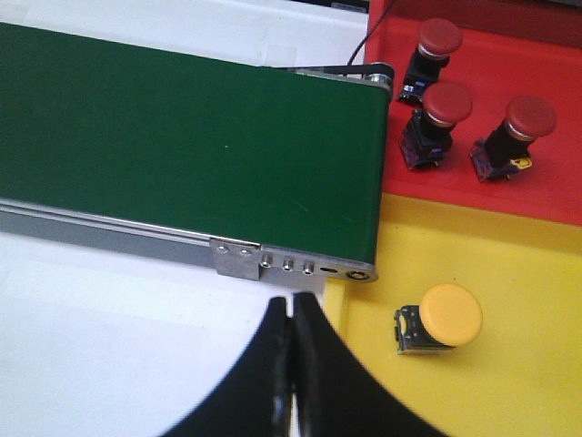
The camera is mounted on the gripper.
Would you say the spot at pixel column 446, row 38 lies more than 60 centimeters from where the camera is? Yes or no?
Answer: no
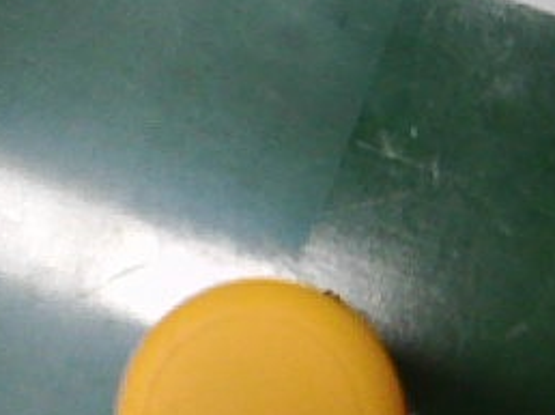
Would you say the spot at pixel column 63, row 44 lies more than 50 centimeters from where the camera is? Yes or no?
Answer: no
